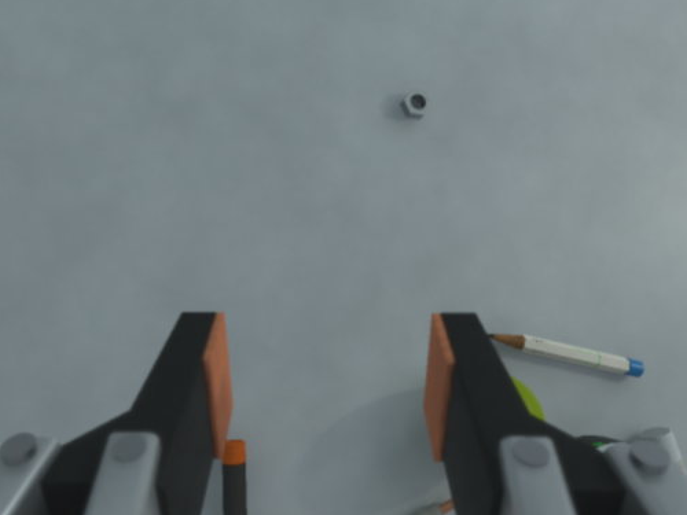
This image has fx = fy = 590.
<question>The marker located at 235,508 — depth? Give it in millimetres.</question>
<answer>Roughly 310 millimetres.</answer>
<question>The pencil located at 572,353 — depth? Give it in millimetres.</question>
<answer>Roughly 372 millimetres.</answer>
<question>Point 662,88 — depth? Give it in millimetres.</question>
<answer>Roughly 427 millimetres.</answer>
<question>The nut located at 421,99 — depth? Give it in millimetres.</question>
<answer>Roughly 376 millimetres.</answer>
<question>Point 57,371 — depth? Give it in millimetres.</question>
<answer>Roughly 309 millimetres.</answer>
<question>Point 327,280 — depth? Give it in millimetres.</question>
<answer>Roughly 351 millimetres.</answer>
